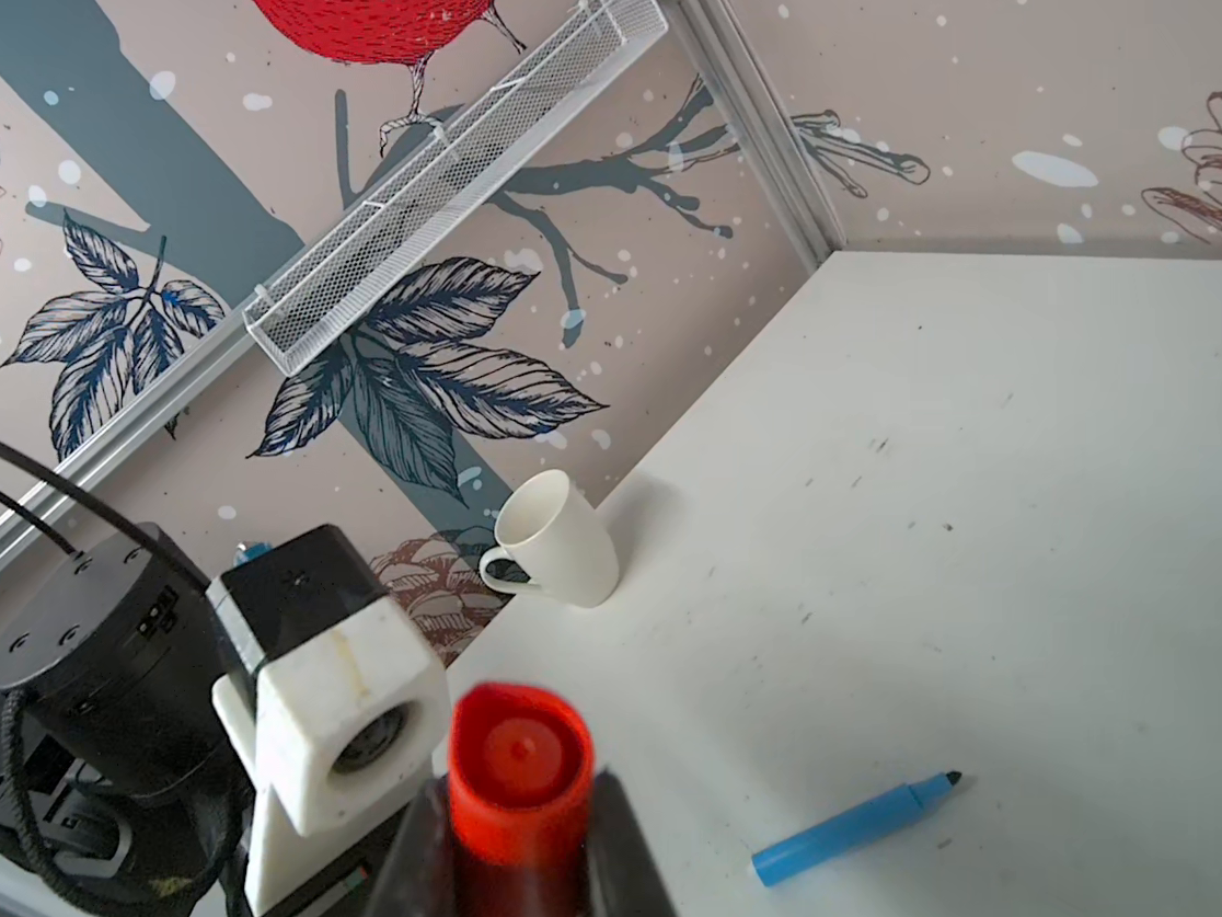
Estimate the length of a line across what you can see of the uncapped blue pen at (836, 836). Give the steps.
Real size ~ 11.7 cm
Edge pixels: (756, 873), (960, 780)
Apparent size = sqrt((960 - 756)**2 + (873 - 780)**2) = 224 px
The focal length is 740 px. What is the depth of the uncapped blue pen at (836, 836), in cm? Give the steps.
Depth = focal length * real size / apparent size = 740 * 11.7 / 224 = 38.7 cm
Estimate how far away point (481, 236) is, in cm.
75.3
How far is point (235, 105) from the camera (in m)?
0.653
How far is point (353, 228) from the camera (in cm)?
65.9
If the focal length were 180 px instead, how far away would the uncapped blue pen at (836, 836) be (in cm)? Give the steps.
Depth = focal length * real size / apparent size = 180 * 11.7 / 224 = 9.4 cm
